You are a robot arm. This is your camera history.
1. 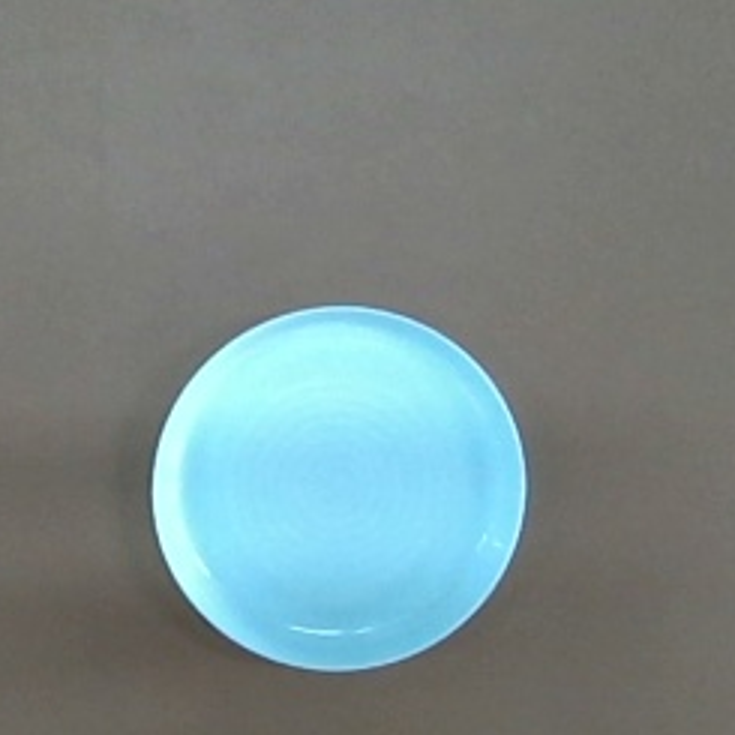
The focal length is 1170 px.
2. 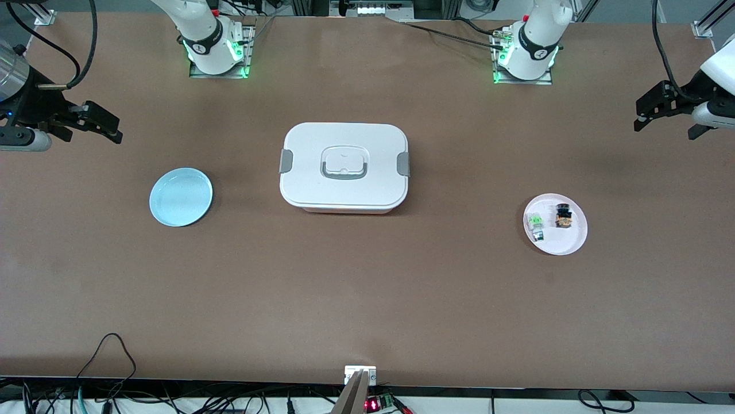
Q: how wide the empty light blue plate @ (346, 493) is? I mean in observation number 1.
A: 18.6 centimeters
